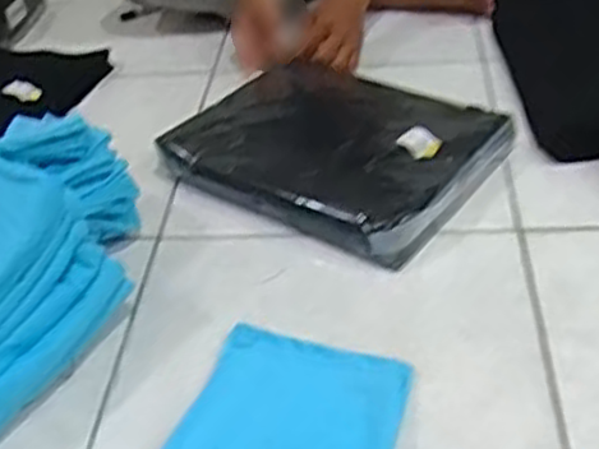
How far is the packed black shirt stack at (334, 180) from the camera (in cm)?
102.9
